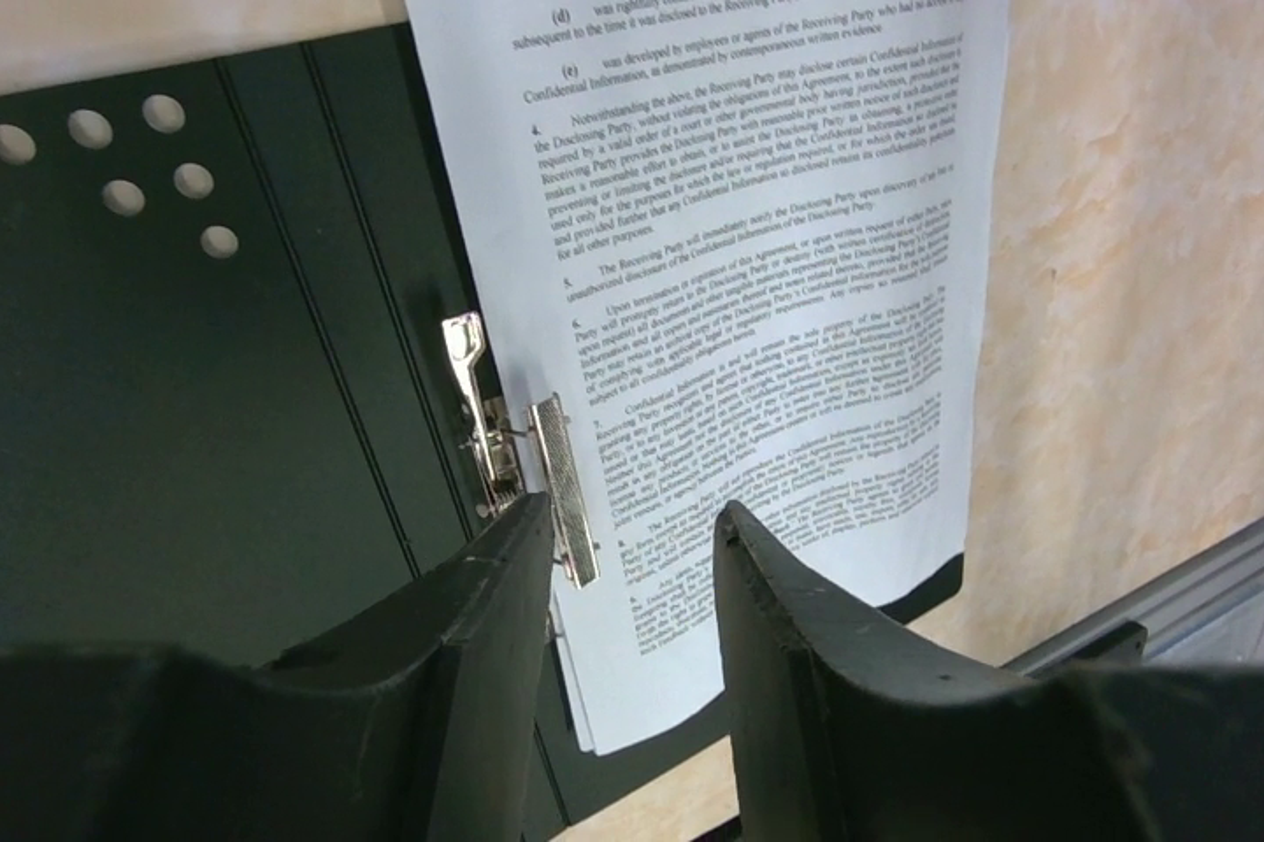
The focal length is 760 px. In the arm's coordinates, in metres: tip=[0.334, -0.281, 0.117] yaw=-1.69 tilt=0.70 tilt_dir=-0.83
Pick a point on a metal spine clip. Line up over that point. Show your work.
Metal spine clip: at (492, 437)
Going straight down, the gripper lands at: (480, 392)
Error right in the image ≈ 0.003 m
Error up in the image ≈ -0.015 m
Image right, in the arm's axes = (cos(yaw), sin(yaw)) = (cos(-1.69), sin(-1.69)) = (-0.119, -0.993)
Image up, in the arm's axes = (-sin(yaw), cos(yaw)) = (0.993, -0.119)
Move = error right × image right + error up × image up = 0.003 × (-0.119, -0.993) + (-0.015) × (0.993, -0.119) = (-0.015, -0.001) m
Goal = tip + move = (0.334, -0.281) + (-0.015, -0.001) = (0.319, -0.282) m
Distance to move = √((-0.015)² + (-0.001)²) = 0.015 m
Lined up before moving (within 0.02 m)? 0.015 < 0.02, so yes
